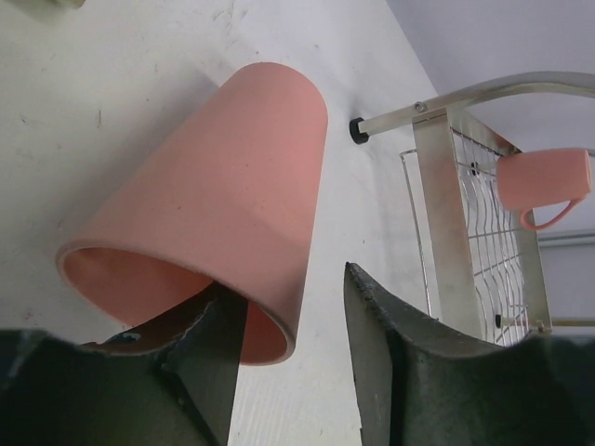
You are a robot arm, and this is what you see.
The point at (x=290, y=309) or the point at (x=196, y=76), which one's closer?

The point at (x=290, y=309) is closest.

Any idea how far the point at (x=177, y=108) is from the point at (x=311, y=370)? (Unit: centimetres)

Roughly 18.3 centimeters.

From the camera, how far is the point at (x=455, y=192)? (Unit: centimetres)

29.2 centimeters or so.

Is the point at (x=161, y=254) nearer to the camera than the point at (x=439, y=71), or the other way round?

The point at (x=161, y=254) is the nearer one.

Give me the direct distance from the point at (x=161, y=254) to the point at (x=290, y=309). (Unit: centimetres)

Roughly 4.5 centimeters in a straight line.

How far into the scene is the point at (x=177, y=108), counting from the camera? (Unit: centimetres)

Somewhere near 19.3 centimeters.

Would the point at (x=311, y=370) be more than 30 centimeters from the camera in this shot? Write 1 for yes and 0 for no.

0

